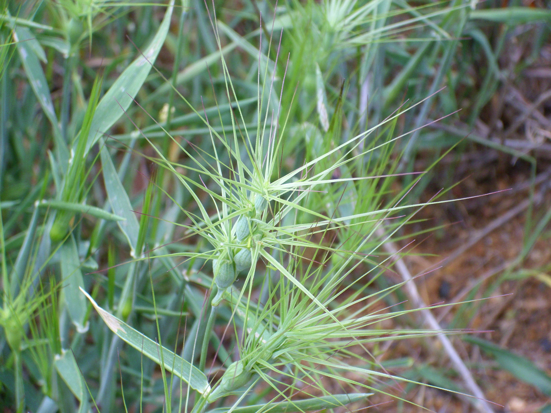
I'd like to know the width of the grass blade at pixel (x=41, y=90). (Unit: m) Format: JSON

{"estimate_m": 0.004}

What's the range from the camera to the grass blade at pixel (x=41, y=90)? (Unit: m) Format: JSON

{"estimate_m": 0.153}

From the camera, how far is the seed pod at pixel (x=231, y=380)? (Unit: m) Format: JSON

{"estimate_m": 0.099}

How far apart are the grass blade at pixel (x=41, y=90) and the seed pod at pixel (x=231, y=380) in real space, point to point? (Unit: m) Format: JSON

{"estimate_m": 0.104}

